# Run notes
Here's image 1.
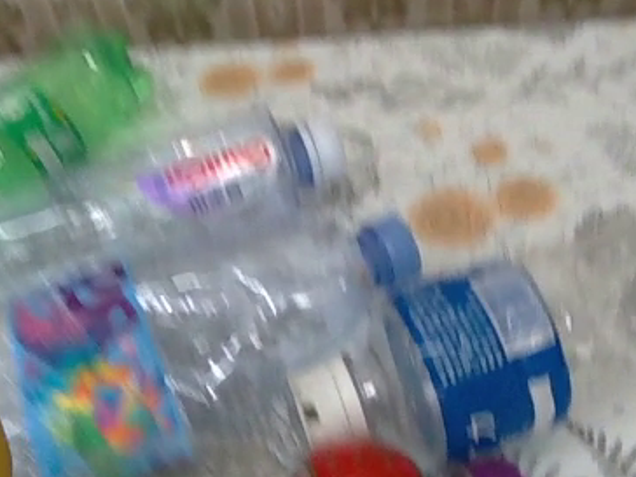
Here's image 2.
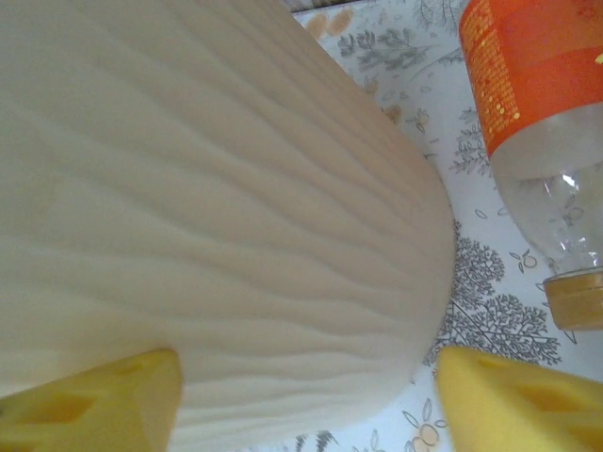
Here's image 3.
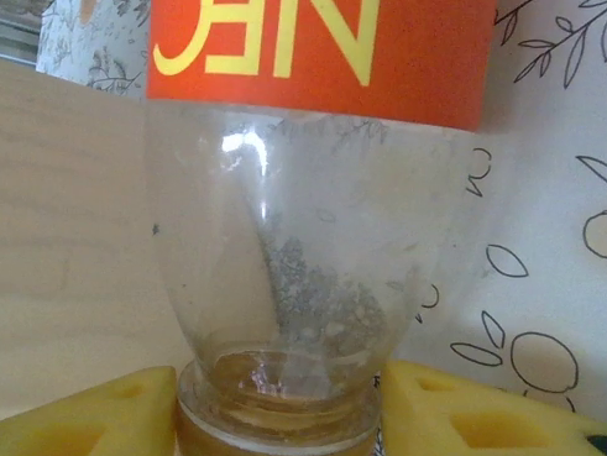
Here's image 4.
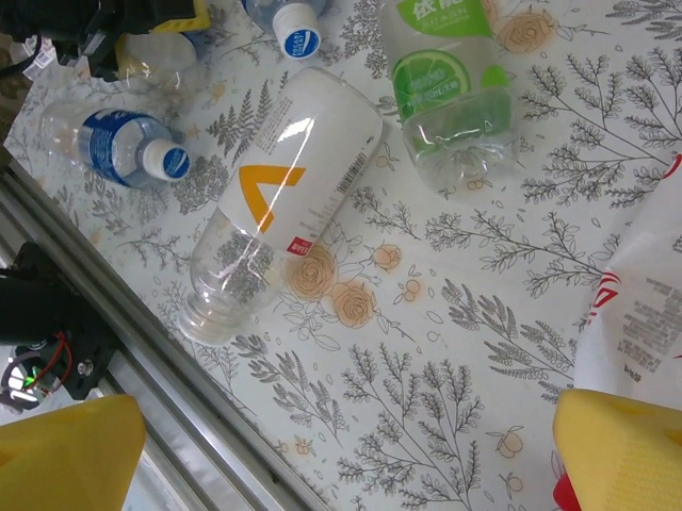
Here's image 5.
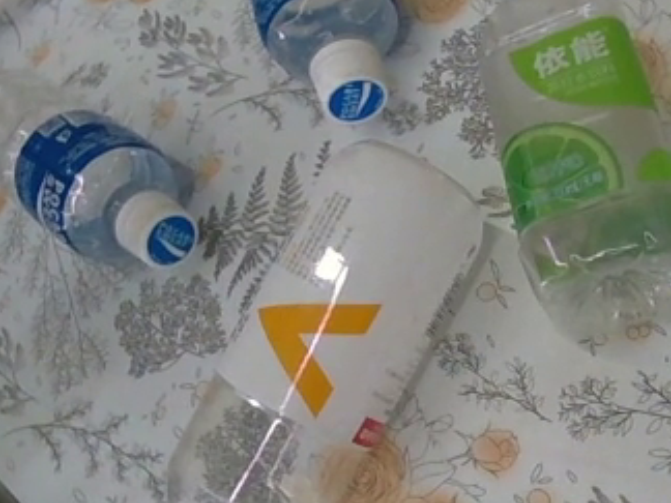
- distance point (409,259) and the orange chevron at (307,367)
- Measured in 3D, the distance from point (409,259) to the orange chevron at (307,367) is 5.1 centimetres.
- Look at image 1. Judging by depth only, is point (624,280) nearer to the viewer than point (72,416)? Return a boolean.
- false
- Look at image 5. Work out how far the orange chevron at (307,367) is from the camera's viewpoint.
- Along the camera's viewing axis, the orange chevron at (307,367) is 27.9 centimetres out.
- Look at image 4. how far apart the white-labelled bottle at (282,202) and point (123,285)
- The distance of the white-labelled bottle at (282,202) from point (123,285) is about 23.5 centimetres.
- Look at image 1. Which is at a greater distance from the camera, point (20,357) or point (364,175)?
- Of the pair point (20,357) and point (364,175), the one farther out is point (364,175).
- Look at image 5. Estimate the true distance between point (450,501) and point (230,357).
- distance from point (450,501) to point (230,357) is roughly 9.8 centimetres
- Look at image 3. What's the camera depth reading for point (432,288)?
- In camera coordinates, point (432,288) has a depth of 10.1 centimetres.
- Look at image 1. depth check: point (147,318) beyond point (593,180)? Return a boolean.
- false
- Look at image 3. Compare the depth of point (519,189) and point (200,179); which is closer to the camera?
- Between point (519,189) and point (200,179), the one more in the foreground is point (200,179).
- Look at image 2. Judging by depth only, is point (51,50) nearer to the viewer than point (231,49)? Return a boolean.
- true
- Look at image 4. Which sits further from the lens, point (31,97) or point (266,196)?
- Ranking point (266,196) and point (31,97) by depth, the farther comes out as point (31,97).
